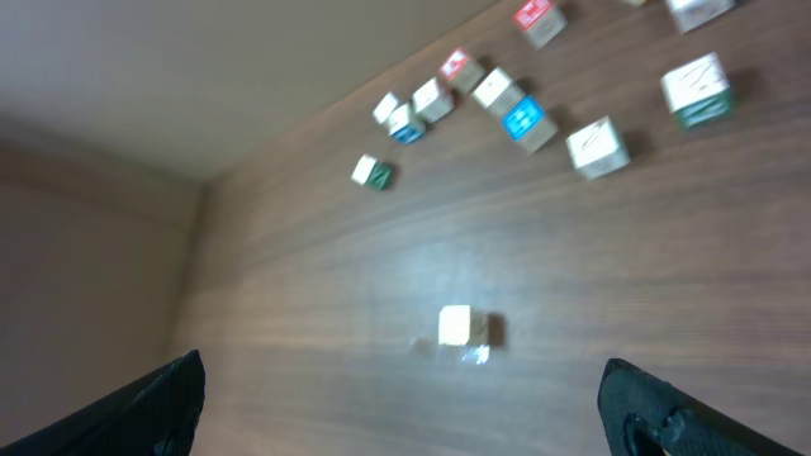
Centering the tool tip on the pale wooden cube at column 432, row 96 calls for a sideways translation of 3 centimeters to the right.
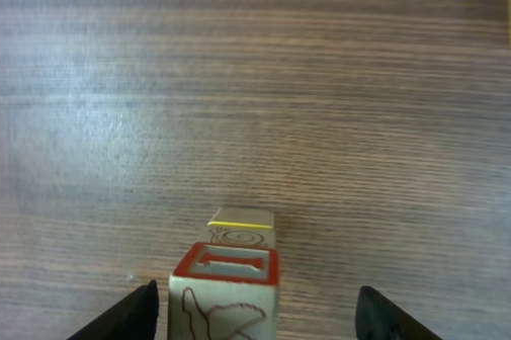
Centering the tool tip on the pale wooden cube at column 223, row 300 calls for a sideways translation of 1 centimeter to the left.
